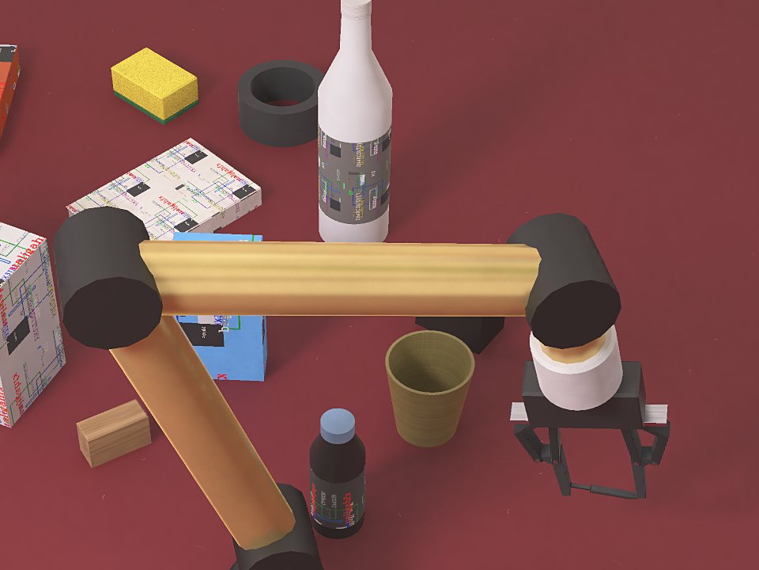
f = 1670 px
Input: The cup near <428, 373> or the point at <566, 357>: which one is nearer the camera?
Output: point at <566, 357>
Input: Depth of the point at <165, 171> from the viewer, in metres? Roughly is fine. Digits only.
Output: 1.9
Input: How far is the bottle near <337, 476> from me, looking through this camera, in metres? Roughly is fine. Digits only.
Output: 1.5
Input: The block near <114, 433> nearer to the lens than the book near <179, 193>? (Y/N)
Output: Y
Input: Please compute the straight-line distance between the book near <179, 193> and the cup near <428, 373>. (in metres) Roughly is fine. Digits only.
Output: 0.4
